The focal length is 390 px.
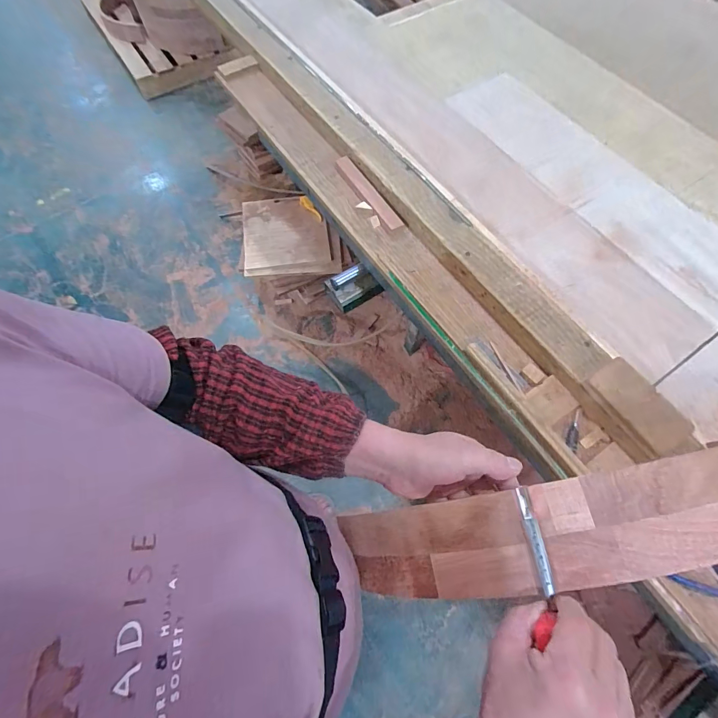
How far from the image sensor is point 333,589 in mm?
337

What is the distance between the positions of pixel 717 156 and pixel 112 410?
1.346m

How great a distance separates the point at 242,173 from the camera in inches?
73.86

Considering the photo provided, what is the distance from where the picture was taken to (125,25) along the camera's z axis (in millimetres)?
1977

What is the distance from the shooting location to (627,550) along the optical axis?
0.326 m

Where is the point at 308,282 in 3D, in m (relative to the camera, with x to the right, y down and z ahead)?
(-0.195, -0.295, 1.510)

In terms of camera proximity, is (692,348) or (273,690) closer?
(273,690)

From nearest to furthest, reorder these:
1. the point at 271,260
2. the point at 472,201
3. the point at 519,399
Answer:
the point at 519,399
the point at 472,201
the point at 271,260

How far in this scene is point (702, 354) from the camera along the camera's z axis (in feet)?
2.274

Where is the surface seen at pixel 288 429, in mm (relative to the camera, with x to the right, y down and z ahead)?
(-67, 67, 368)

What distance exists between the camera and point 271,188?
5.667ft

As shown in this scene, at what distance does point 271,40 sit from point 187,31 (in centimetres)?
128.1

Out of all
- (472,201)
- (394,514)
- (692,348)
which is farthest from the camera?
(472,201)

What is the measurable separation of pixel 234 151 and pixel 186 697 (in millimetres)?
2145

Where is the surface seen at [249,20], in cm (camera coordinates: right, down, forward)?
(-29.2, -90.4, 104.1)

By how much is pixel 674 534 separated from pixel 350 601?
283mm

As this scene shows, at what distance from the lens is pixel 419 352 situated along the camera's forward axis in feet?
5.030

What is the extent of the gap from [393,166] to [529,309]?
419mm

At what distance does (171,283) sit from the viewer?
1.629 m

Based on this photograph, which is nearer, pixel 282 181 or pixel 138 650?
pixel 138 650

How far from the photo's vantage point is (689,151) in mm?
933

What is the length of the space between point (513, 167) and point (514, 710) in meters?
0.913

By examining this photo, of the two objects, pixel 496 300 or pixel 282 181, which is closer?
pixel 496 300
